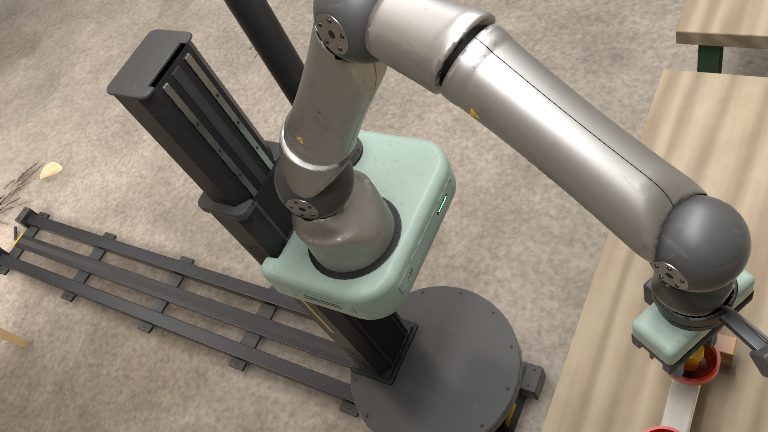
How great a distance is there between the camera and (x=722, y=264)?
0.51 m

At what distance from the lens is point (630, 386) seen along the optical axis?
846 mm

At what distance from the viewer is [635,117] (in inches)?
82.37

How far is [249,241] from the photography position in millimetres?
1142

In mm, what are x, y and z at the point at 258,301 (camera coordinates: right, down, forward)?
(-402, 274, 2164)

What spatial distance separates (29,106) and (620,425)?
3294 millimetres

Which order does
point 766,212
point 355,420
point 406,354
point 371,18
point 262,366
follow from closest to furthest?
1. point 371,18
2. point 766,212
3. point 406,354
4. point 355,420
5. point 262,366

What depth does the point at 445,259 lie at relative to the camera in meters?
2.04

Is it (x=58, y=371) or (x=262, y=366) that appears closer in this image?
(x=262, y=366)

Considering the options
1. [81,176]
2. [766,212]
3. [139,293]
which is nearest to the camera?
[766,212]

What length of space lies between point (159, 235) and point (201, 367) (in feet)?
2.02

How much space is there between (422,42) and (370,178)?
611 mm

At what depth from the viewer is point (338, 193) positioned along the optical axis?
95.2 cm

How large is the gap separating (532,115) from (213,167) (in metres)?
0.58

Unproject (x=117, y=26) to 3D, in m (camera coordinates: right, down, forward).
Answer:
(-1.360, -0.967, 3.446)

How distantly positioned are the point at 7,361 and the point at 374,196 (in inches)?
77.67

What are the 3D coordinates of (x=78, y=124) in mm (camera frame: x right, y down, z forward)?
(-1392, -417, 3077)

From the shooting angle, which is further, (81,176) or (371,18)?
(81,176)

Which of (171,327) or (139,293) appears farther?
(139,293)

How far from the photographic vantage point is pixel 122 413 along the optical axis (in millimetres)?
2117

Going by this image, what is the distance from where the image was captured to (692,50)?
2.16 m

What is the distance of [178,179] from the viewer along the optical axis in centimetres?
264.0

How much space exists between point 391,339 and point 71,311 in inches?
56.38
